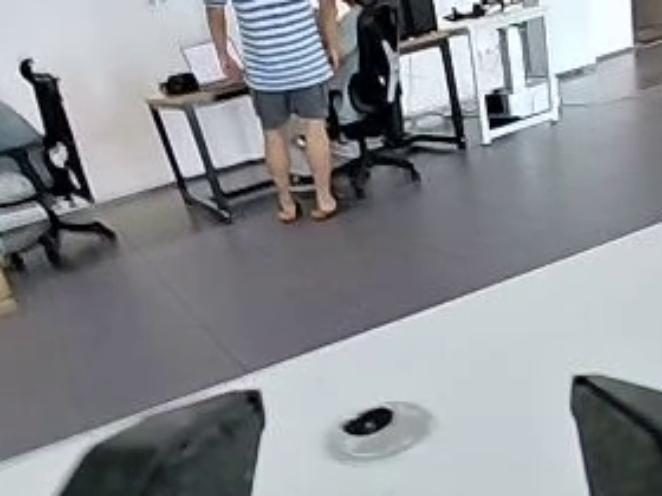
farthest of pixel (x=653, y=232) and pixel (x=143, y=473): pixel (x=653, y=232)
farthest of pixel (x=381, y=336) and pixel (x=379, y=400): pixel (x=381, y=336)
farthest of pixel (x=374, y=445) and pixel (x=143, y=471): pixel (x=374, y=445)
